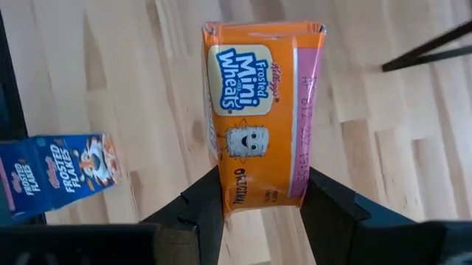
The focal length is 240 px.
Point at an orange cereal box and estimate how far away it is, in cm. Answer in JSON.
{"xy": [261, 56], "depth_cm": 7.5}
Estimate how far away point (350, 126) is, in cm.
33.5
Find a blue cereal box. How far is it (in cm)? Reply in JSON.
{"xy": [57, 168], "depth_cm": 24.4}
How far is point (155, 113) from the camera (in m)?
0.345
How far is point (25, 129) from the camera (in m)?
0.351
